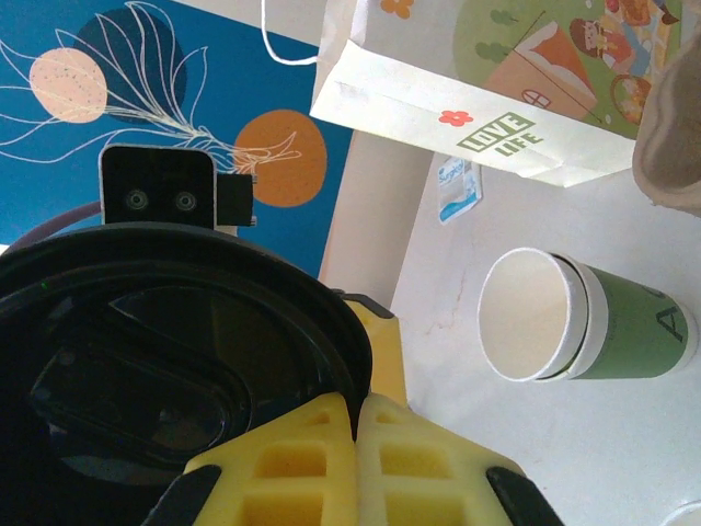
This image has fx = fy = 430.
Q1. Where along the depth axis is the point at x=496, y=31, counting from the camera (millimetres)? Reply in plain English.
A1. The distance between the lens and the point at x=496, y=31 is 289 mm.

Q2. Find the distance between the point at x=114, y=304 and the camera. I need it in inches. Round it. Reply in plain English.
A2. In camera coordinates, the point at x=114, y=304 has a depth of 3 in.

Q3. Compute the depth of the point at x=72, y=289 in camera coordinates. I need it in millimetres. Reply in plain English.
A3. From the lens, the point at x=72, y=289 is about 78 mm away.

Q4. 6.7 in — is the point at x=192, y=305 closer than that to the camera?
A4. yes

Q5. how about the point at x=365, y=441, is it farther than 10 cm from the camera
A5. no

